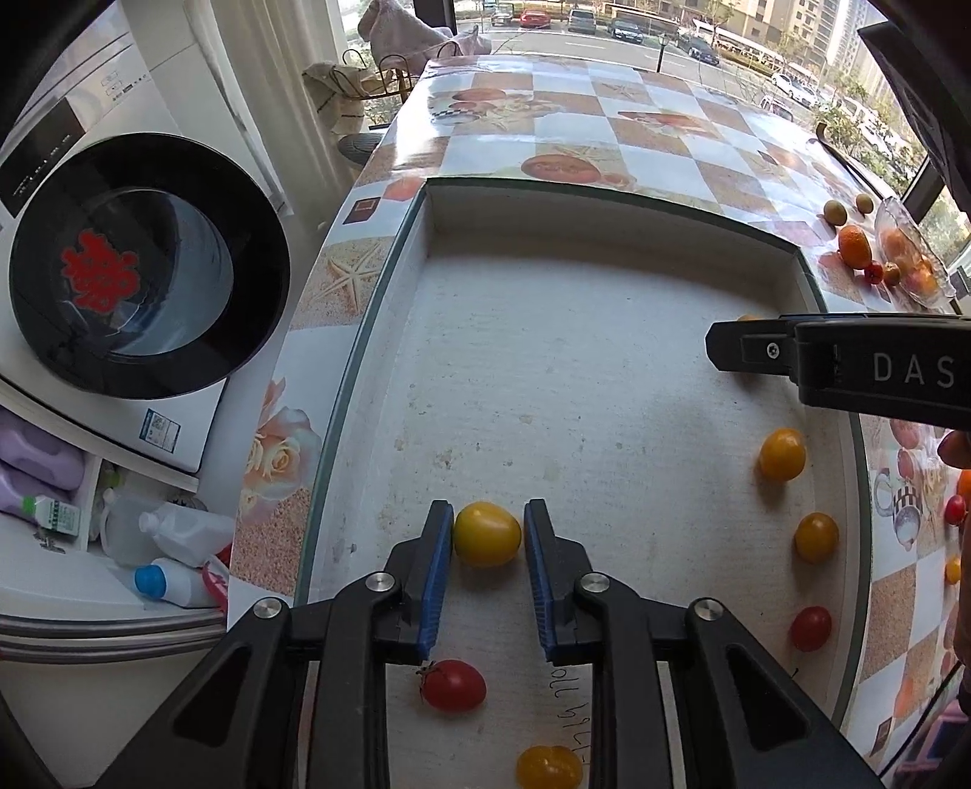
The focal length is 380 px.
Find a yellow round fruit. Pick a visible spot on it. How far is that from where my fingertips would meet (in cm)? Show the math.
Where the fingertips would meet: pixel (488, 512), depth ≈ 13.1 cm
Yellow round fruit: pixel (487, 535), depth ≈ 11.0 cm
Ahead = object depth − fingertip depth = 11.0 − 13.1 = -2.1 cm
Right of the fingertips ≈ 0.0 cm
Down from the fingertips ≈ 0.2 cm
Total distance = √(ahead² + right² + down²) = √((-2.1)² + 0.0² + 0.2²) = 2.1 cm
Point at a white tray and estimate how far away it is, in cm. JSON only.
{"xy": [527, 357], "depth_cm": 15.5}
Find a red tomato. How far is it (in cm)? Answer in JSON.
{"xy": [453, 686], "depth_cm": 9.6}
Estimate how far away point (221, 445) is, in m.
0.735
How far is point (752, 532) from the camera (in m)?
0.121
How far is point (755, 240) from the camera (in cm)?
14.7
